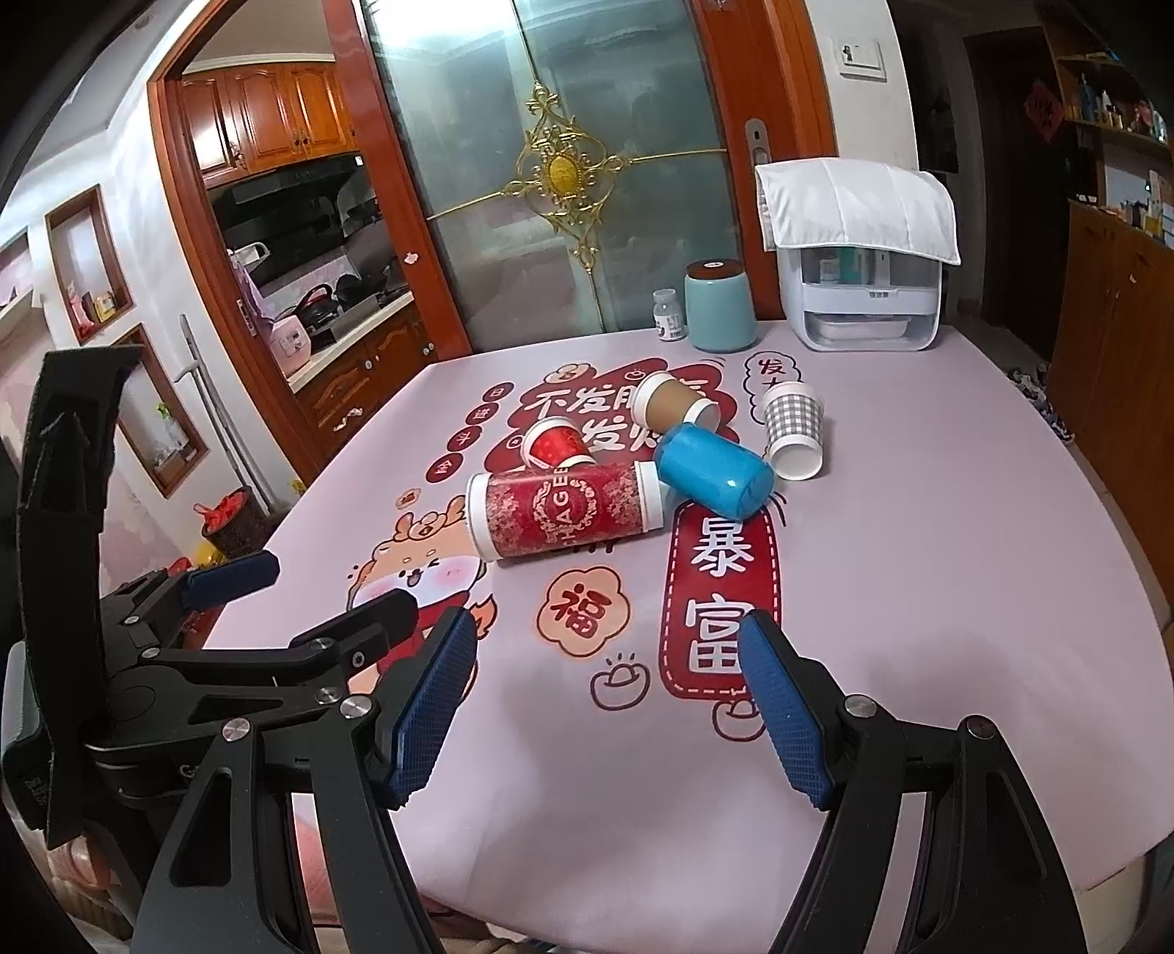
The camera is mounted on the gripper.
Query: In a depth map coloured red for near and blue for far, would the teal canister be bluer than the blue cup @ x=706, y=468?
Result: yes
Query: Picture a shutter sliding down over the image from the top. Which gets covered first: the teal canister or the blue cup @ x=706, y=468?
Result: the teal canister
